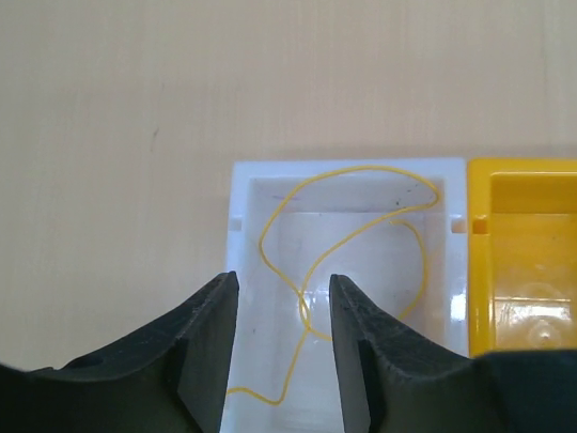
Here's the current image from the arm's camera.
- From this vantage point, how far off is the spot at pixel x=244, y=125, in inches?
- 12.5 inches.
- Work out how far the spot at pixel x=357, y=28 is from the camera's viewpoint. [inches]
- 12.4 inches.
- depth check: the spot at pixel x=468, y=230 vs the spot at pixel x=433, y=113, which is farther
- The spot at pixel x=433, y=113.
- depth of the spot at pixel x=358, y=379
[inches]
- 3.0 inches.
